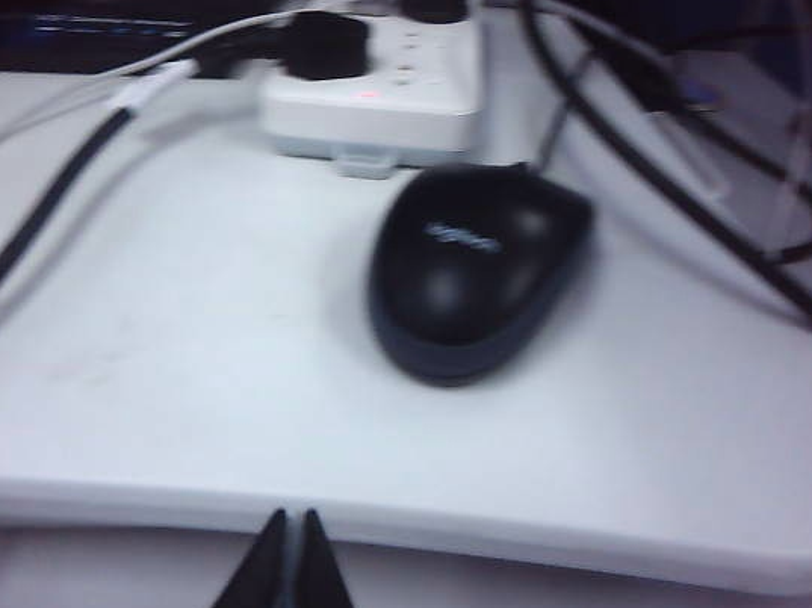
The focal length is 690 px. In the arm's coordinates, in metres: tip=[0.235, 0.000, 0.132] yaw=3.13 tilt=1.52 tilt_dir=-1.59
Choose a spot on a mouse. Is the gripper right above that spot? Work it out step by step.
Mouse: at (480, 269)
Spot straight below the gripper: below the picture
Gap right in the picture ≈ 0.043 m
Gap up in the picture ≈ 0.104 m
Picture right, in the arm's axes = (cos(yaw), sin(yaw)) = (cos(3.13), sin(3.13)) = (-1.000, 0.012)
Picture up, in the arm's axes = (-sin(yaw), cos(yaw)) = (-0.012, -1.000)
Move = gap right * picture right + gap up * picture up = 0.043 * (-1.000, 0.012) + 0.104 * (-0.012, -1.000) = (-0.044, -0.103) m
New position = tip + move = (0.235, 0.000) + (-0.044, -0.103) = (0.191, -0.103) m
Distance to move = sqrt((-0.044)^2 + (-0.103)^2) = 0.112 m
Lined up (within 0.02 m)? 0.112 >= 0.02, so no
